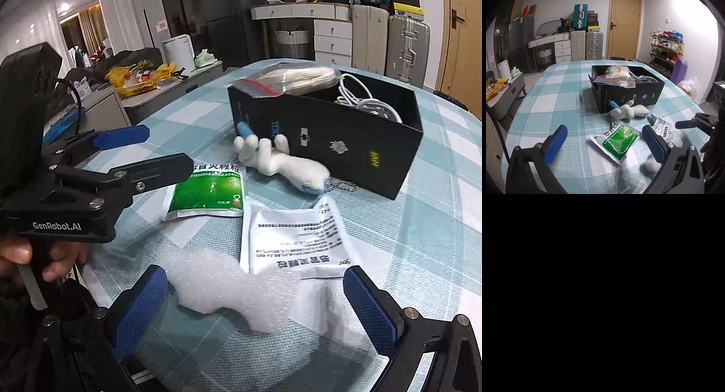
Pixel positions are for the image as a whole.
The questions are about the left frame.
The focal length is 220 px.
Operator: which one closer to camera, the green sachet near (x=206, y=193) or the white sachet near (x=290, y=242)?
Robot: white sachet
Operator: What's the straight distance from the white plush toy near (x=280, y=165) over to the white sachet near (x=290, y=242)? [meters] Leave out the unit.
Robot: 0.071
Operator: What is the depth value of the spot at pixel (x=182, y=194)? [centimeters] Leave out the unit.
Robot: 18.6
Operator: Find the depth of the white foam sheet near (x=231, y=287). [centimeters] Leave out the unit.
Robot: 11.1
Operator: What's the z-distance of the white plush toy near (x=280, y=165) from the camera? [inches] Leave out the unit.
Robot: 7.2
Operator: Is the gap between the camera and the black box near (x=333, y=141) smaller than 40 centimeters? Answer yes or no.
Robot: Yes.
